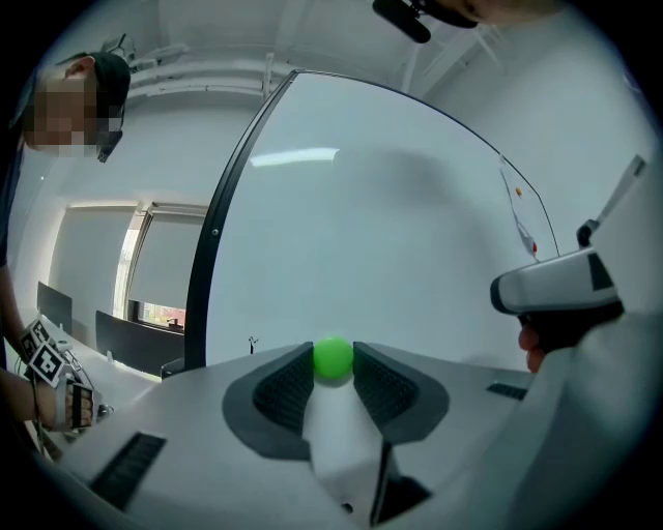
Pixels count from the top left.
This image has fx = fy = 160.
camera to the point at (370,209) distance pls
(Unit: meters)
About 0.144 m from the camera.

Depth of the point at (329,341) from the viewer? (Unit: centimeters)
It's 10.1 cm away.

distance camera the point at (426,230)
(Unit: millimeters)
I'd say 151 mm.

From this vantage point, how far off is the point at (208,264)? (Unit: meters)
Close to 0.107 m.

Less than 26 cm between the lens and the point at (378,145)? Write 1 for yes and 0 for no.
1

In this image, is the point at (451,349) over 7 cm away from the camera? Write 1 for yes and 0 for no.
1

